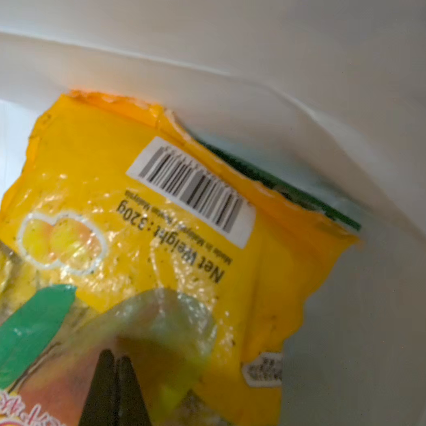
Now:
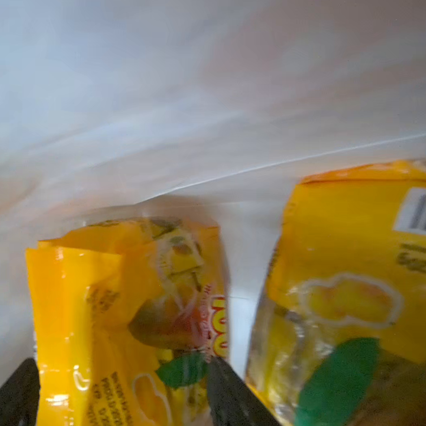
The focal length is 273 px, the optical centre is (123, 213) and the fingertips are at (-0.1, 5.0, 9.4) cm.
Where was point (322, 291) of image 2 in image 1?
[43, 227]
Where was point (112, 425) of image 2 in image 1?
out of view
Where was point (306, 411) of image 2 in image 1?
out of view
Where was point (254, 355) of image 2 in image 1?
out of view
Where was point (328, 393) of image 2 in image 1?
[17, 339]
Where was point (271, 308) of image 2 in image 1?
out of view
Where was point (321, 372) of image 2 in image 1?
[15, 313]
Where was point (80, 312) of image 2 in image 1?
out of view
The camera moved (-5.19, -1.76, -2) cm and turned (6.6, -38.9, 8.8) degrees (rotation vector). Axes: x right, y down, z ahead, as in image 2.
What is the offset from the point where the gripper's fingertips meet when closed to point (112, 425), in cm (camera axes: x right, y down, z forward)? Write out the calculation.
Same point in image 1: out of view, so can't triangulate
Depth by eye ≈ 13.2 cm
Right of the camera ≈ -0.5 cm
Down from the camera ≈ 9.6 cm
Offset = (right, down, depth) - fingertips = (-0.5, 9.6, 13.2) - (-0.1, 5.0, 9.4) = (-0.4, 4.6, 3.8) cm
Is that point where the fingertips would close? no
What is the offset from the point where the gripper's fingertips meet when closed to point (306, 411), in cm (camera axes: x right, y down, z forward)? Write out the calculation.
Same point in image 1: out of view, so can't triangulate
Depth by eye ≈ 12.8 cm
Right of the camera ≈ 8.6 cm
Down from the camera ≈ 8.7 cm
Offset = (right, down, depth) - fingertips = (8.6, 8.7, 12.8) - (-0.1, 5.0, 9.4) = (8.7, 3.7, 3.4) cm
Is that point where the fingertips would close? no
